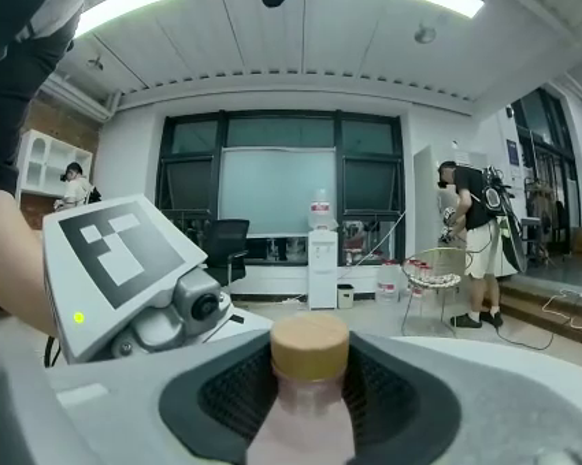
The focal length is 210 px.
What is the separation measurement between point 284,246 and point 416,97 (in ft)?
9.39

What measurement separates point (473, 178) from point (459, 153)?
0.91 meters

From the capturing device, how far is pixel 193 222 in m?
2.87

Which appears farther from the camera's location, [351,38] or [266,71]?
[266,71]

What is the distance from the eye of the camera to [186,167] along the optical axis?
2876 mm

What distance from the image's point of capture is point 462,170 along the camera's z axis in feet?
4.44

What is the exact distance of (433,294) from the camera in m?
1.93

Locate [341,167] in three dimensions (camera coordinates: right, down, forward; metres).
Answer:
(0.697, -0.913, 2.747)

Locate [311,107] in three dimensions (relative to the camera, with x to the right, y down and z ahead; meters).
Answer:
(0.264, -1.803, 2.688)

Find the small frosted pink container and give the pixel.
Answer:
(299, 447)

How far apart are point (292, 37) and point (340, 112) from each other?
128.9 cm

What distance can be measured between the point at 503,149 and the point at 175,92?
5.19 m

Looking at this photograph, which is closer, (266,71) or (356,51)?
(356,51)

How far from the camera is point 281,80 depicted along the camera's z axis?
237.3 cm

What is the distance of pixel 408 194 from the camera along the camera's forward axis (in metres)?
2.50

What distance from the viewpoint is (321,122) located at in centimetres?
281.8

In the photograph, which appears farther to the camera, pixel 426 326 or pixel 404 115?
pixel 404 115

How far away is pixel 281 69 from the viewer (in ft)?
7.41
